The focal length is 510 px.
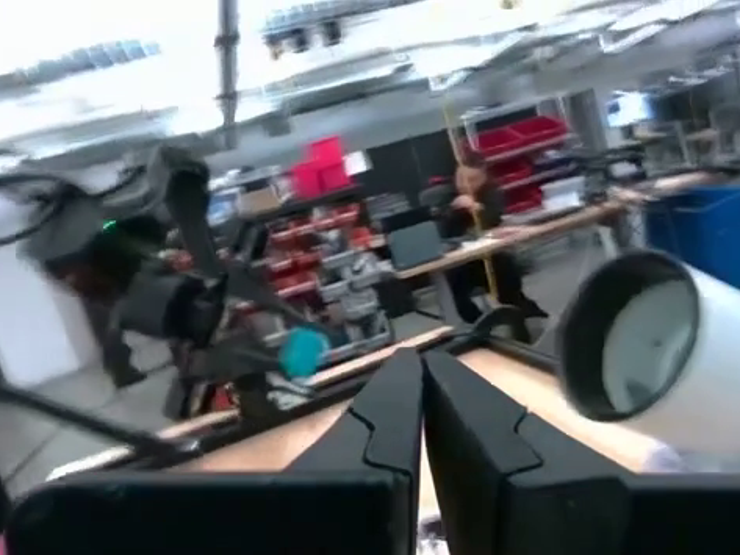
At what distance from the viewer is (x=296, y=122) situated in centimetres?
485.9

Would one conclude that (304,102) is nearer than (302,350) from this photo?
No

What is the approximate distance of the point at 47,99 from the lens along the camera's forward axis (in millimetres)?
3818

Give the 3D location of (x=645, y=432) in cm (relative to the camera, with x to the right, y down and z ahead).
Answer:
(15.7, 8.9, 28.7)

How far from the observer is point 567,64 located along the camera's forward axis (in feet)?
16.584

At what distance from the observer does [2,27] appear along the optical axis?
10.957 ft

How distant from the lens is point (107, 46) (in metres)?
3.658

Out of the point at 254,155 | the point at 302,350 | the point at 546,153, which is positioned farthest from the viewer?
the point at 254,155

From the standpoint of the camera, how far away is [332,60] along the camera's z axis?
175.18 inches

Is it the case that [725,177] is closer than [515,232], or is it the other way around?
[515,232]

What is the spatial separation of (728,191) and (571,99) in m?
2.673

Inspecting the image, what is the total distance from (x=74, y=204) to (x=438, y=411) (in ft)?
1.314

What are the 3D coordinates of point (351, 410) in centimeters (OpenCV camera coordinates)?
(-0.3, 2.0, 7.5)

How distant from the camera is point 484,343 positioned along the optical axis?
79.7 centimetres

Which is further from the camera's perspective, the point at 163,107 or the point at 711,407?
the point at 163,107

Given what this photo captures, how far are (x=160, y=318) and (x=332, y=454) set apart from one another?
13.92 inches

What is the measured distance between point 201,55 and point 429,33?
201.8 cm

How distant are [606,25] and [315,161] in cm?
413.8

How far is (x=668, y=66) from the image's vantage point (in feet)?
16.404

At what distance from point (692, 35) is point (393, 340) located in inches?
186.83

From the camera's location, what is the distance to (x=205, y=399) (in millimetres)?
447

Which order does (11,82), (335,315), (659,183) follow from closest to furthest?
(335,315)
(659,183)
(11,82)

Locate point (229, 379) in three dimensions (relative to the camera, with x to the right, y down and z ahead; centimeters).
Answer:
(-11.9, 8.6, 42.4)
